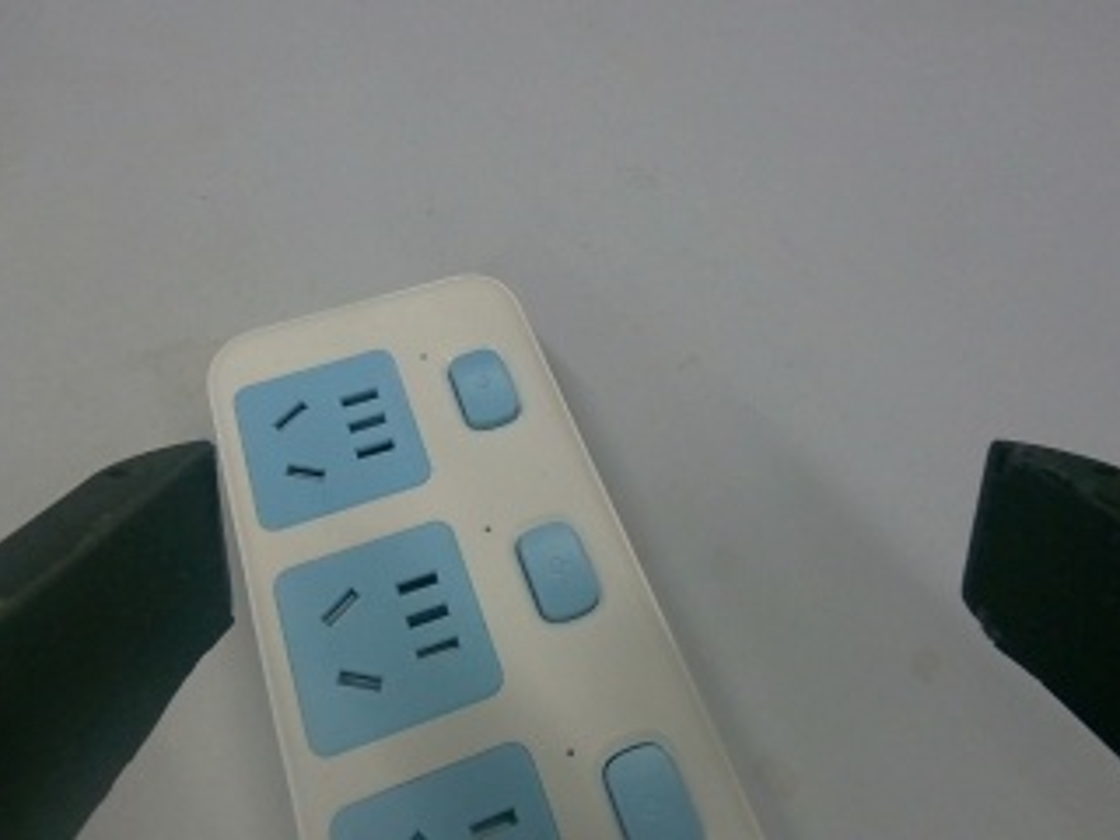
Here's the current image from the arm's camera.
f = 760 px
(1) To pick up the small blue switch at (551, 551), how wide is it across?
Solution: Looks like 12 mm.
